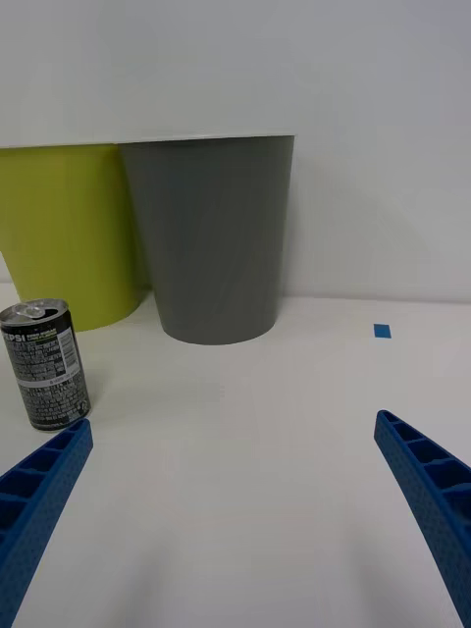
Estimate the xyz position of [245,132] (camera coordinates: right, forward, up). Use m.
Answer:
(0.020, 0.529, 0.254)

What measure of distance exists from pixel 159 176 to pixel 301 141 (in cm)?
23.1

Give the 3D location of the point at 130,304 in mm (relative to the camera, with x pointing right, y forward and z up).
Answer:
(-151, 574, 18)

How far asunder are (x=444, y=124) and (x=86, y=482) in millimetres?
544

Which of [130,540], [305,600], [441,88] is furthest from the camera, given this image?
[441,88]

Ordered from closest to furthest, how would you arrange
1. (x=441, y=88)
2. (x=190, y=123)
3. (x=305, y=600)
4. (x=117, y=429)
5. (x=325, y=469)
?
1. (x=305, y=600)
2. (x=325, y=469)
3. (x=117, y=429)
4. (x=441, y=88)
5. (x=190, y=123)

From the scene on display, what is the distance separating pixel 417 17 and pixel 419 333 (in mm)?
359

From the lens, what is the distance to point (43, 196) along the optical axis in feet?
1.468

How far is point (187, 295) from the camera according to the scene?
1.461 feet

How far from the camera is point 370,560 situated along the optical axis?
209 millimetres

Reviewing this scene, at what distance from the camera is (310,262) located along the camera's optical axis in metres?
0.583

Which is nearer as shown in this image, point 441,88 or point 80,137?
point 441,88

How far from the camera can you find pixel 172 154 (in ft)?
1.202

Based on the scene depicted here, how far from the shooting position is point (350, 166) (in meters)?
0.512

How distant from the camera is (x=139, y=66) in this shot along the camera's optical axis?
1.743 feet

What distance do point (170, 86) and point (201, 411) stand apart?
0.448 m

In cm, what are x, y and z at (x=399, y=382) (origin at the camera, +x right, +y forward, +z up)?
(16.2, 36.9, -6.3)

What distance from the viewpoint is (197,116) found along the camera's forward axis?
538 millimetres

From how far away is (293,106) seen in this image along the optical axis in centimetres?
50.1

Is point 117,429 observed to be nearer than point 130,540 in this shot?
No

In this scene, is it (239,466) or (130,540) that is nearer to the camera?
(130,540)

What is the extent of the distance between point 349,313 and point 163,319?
0.255 metres

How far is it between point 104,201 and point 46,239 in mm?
85
